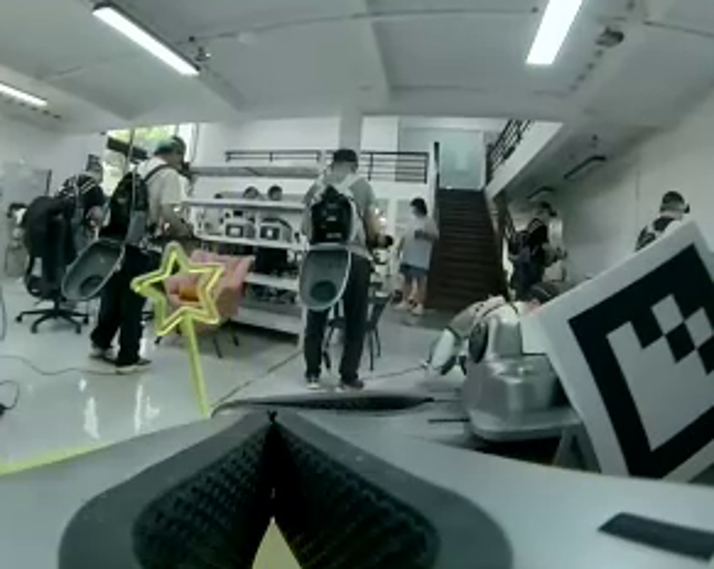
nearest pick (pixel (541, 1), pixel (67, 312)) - Pixel (541, 1)
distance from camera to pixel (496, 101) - 3.91 m
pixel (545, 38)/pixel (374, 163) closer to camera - Pixel (545, 38)
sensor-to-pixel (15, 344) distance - 2.15 m
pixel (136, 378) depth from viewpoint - 2.26 m
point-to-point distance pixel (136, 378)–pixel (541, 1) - 4.10 m
